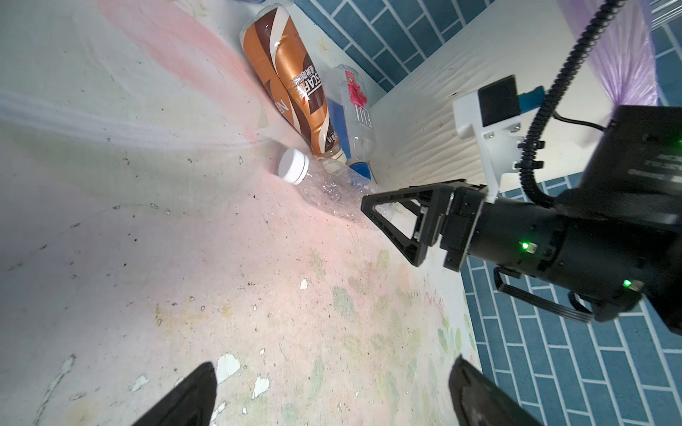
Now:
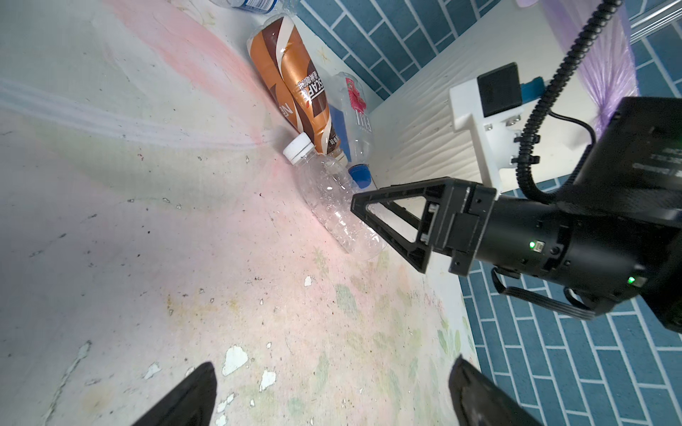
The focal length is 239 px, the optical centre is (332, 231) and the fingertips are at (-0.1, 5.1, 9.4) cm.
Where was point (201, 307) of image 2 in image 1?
[191, 315]
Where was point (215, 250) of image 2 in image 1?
[206, 256]
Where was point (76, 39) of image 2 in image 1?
[56, 37]
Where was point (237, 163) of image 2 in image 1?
[230, 163]
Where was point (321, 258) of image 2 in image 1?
[318, 261]
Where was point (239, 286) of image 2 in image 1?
[231, 292]
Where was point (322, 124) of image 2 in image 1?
[319, 121]
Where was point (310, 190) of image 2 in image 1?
[307, 190]
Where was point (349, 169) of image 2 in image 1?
[348, 167]
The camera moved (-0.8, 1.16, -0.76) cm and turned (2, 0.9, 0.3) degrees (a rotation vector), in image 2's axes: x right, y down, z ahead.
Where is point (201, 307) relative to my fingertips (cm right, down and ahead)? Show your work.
In image 1: (191, 315)
Lens distortion: small
Without the rotation = (191, 315) rotated by (-2, -0.9, -0.3) degrees = (184, 326)
Parallax in y = 326 − 307 = 19 px
Pixels from centre = 326 − 231 = 95 px
Depth = (focal length × move down − pixels from centre × move ahead) ÷ parallax = (239 × 1.16 − 95 × (-0.76)) ÷ 19 = (277.24 − (-72.2)) ÷ 19 = 349.44 ÷ 19 = 18.4 cm
Right of the camera ≈ -10.0 cm
Down from the camera ≈ 5.4 cm
Offset = (right, down, depth) − fingertips = (-10.0, 5.4, 18.4) − (-0.1, 5.1, 9.4) = (-9.9, 0.3, 9.0) cm
Would closing now pinch that exact spot? no
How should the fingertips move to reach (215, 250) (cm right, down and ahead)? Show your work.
In image 1: (206, 256)
Lens distortion: small
Without the rotation = (206, 256) rotated by (-2, -0.9, -0.3) degrees = (201, 265)
Parallax in y = 265 − 250 = 15 px
Pixels from centre = 265 − 231 = 34 px
Depth = (focal length × move down − pixels from centre × move ahead) ÷ parallax = (239 × 1.16 − 34 × (-0.76)) ÷ 15 = (277.24 − (-25.84)) ÷ 15 = 303.08 ÷ 15 = 20.2 cm
Right of the camera ≈ -9.8 cm
Down from the camera ≈ 1.4 cm
Offset = (right, down, depth) − fingertips = (-9.8, 1.4, 20.2) − (-0.1, 5.1, 9.4) = (-9.7, -3.7, 10.8) cm
Would closing now pinch that exact spot? no
